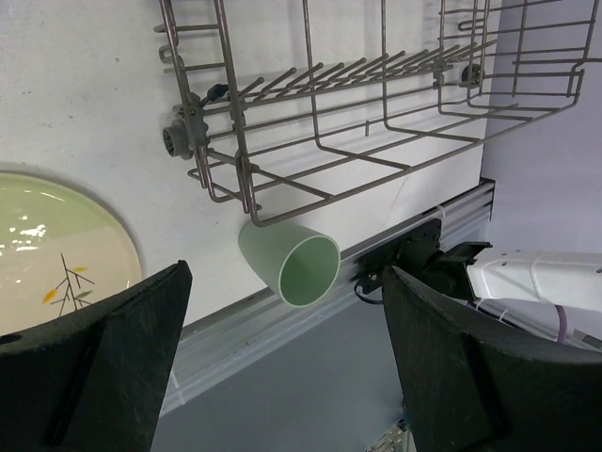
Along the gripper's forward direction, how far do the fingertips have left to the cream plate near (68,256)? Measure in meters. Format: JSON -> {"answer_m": 0.099}
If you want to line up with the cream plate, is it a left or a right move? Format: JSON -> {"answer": "left"}
